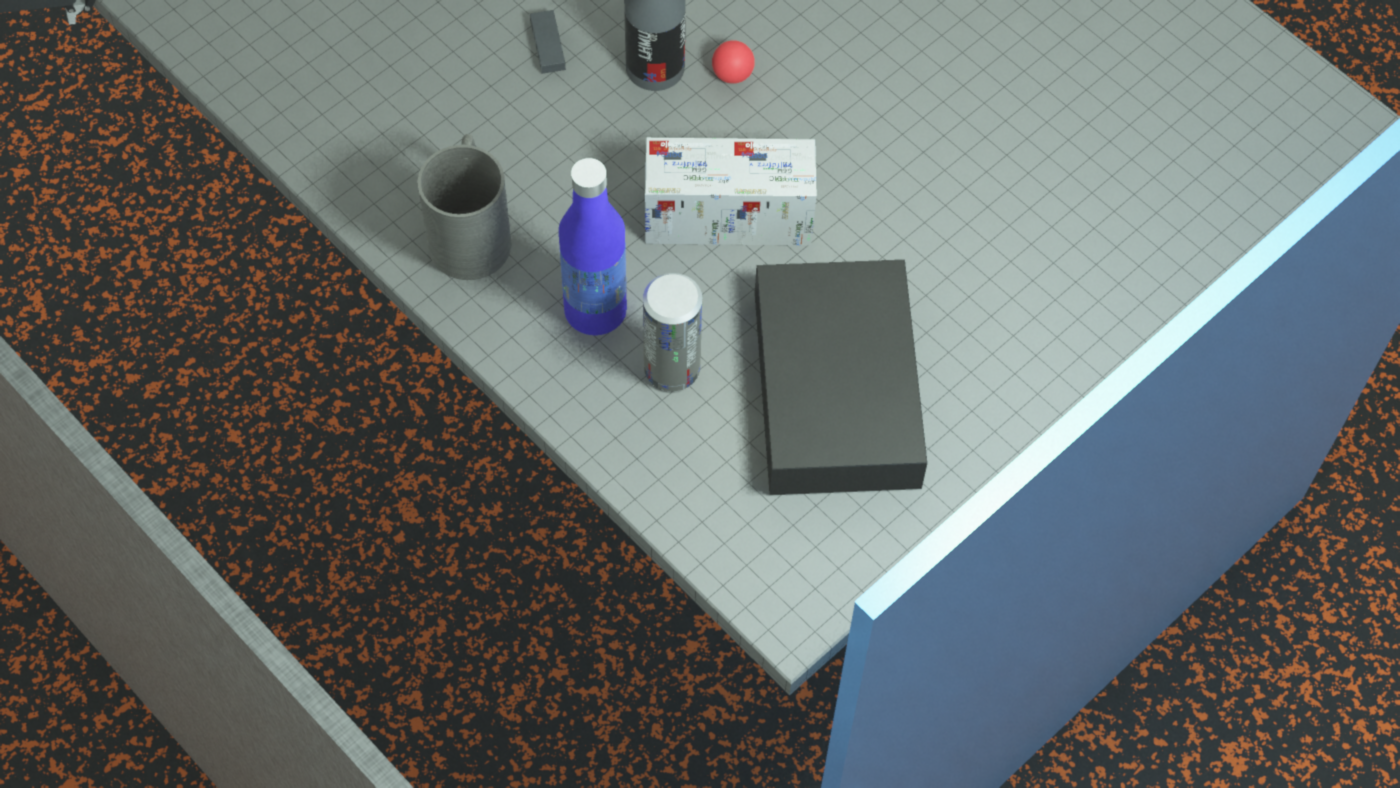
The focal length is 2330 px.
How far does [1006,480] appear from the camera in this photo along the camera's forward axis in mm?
1815

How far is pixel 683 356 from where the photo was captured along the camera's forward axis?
2126mm

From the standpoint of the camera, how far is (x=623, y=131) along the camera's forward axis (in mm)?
2325

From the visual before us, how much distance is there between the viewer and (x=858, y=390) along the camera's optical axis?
6.981 feet

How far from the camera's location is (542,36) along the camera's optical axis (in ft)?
7.75

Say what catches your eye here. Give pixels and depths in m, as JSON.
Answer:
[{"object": "box", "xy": [839, 378], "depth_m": 2.133}]

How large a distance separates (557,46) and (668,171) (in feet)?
0.79

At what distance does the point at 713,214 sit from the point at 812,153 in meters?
0.11

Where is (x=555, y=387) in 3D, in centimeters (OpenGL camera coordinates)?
(-13.5, 0.6, -218.6)

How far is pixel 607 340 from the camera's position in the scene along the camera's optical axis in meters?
2.21

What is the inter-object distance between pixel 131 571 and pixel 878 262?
29.06 inches

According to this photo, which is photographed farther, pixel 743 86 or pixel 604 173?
pixel 743 86

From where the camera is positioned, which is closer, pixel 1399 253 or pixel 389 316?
pixel 1399 253

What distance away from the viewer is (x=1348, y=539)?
2948 millimetres

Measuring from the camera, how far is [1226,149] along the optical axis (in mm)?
2325

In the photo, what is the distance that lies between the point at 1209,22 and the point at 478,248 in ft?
2.62

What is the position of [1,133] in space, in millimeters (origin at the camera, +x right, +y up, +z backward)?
(-962, 359, -3214)
